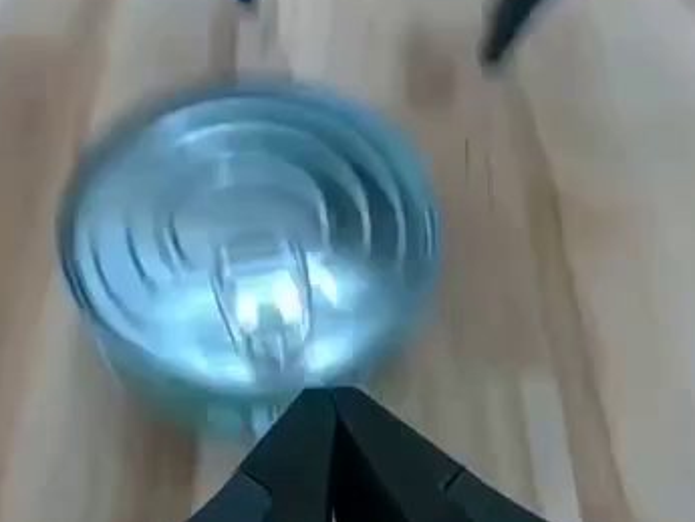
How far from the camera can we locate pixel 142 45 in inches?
8.61

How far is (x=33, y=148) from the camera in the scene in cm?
19.0

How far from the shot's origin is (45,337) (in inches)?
6.17

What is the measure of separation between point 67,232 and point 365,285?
0.204ft

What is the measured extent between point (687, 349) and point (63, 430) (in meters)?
0.16

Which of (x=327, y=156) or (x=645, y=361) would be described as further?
(x=645, y=361)

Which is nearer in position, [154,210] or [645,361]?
[154,210]

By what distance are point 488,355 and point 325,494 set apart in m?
0.11

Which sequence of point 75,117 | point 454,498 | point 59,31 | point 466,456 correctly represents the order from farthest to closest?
point 59,31 → point 75,117 → point 466,456 → point 454,498

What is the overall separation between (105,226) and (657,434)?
137 mm

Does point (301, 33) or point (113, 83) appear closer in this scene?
point (113, 83)

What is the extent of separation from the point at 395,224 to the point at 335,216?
1.2cm

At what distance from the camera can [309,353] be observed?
125mm

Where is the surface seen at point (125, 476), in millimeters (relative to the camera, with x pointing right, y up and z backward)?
(-50, -49, -141)

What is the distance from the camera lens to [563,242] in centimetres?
19.2

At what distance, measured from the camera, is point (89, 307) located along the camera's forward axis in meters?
0.12

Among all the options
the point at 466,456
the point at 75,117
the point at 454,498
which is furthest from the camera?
the point at 75,117

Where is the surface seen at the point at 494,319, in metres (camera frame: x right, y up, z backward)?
(0.038, -0.016, -0.175)

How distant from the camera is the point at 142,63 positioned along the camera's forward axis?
21.4 cm

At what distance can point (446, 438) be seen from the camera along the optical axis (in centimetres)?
15.6

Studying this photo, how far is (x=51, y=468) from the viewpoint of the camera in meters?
0.14

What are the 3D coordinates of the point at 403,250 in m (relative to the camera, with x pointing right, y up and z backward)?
(0.011, 0.002, -0.133)

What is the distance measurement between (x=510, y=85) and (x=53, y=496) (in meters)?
0.18
